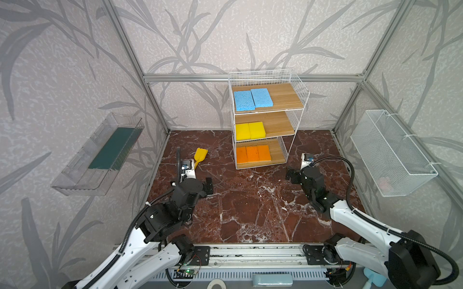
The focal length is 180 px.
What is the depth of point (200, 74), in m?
0.970
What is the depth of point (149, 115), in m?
1.071
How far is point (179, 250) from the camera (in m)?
0.637
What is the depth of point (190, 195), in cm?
47.3
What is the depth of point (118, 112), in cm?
81.4
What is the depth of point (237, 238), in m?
0.799
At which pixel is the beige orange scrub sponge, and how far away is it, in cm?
(244, 154), 106.8 cm
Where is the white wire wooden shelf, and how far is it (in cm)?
(267, 106), 74.4 cm
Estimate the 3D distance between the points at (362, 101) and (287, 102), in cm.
55.7
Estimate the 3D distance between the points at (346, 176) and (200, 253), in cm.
86.1
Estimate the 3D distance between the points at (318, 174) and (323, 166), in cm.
47.4
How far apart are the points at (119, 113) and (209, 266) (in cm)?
78.3
